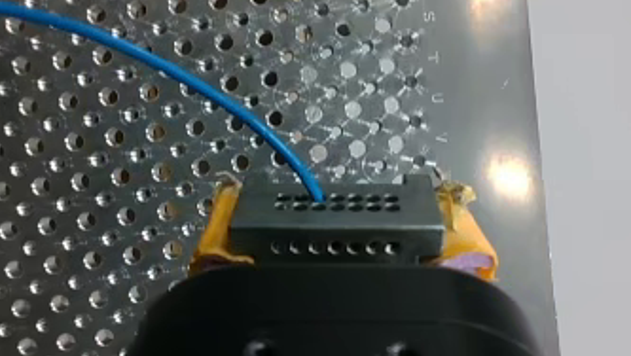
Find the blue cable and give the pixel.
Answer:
(171, 71)

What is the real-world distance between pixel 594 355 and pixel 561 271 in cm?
5.0

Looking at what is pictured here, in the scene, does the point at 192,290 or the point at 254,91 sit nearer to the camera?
the point at 192,290

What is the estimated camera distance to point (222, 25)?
294 millimetres

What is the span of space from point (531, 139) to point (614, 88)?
0.05 meters

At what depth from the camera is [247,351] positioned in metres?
0.07

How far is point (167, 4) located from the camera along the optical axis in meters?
0.29

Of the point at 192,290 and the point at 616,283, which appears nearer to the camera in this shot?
the point at 192,290

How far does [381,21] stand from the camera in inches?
11.51

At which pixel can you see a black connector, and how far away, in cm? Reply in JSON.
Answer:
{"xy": [328, 213], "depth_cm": 11.4}

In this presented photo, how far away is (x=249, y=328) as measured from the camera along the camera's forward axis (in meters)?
0.08

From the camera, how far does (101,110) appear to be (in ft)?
0.97

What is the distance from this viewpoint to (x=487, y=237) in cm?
30.4

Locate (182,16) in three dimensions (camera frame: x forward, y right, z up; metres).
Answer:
(0.293, -0.067, 0.082)

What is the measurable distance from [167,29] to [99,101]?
50 millimetres

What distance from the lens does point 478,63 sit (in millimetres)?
296

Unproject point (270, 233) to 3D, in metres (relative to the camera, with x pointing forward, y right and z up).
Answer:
(0.111, -0.009, -0.011)

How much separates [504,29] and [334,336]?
26.0 cm
